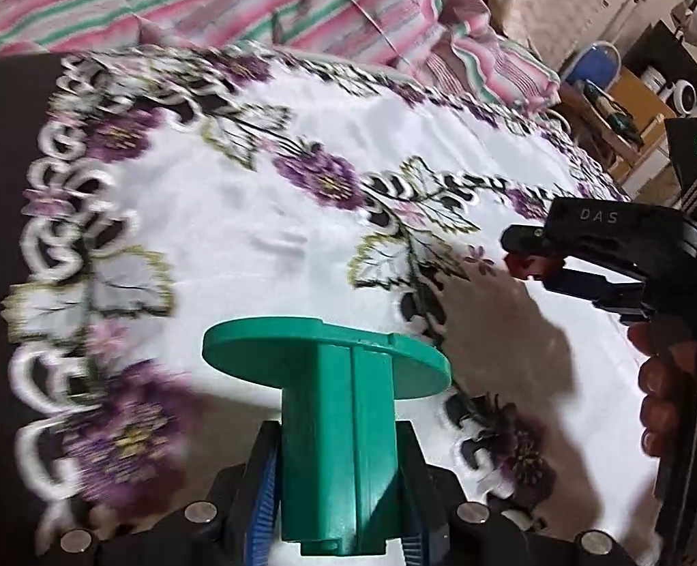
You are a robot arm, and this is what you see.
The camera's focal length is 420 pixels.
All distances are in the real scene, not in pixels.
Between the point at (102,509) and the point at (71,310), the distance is 0.084 m.
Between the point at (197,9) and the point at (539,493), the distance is 0.657 m.
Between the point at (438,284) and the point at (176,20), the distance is 0.519 m.
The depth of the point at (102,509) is 0.111 m.
